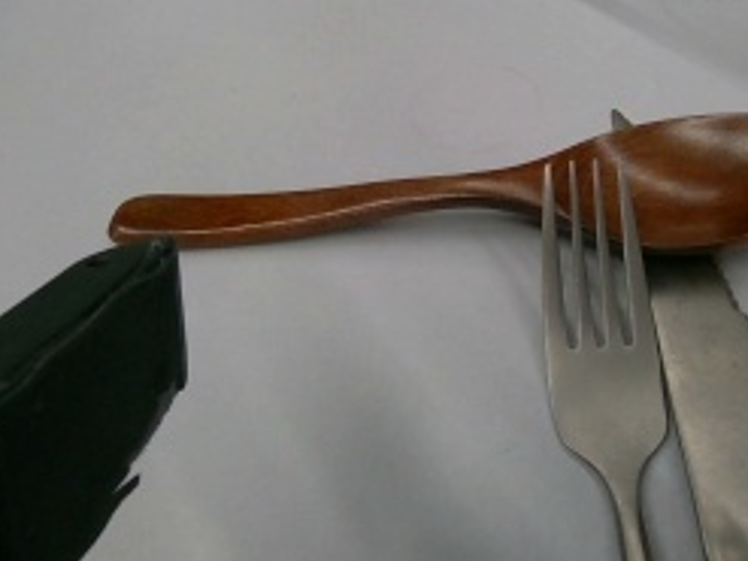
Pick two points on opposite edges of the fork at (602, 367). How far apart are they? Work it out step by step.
Physical size: about 2.3 cm
Endpoints: (550, 374), (658, 360)
Apparent size = sqrt((658 - 550)^2 + (374 - 360)^2) = 109 px
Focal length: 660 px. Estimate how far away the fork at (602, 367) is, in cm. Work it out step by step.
Depth = focal length * physical size / apparent size = 660 * 2.3 / 109 = 13.9 cm
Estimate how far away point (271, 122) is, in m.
0.207
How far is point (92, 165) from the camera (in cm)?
20.7
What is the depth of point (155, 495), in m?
0.136
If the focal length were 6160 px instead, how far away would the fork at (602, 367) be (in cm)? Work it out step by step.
Depth = focal length * physical size / apparent size = 6160 * 2.3 / 109 = 130.0 cm
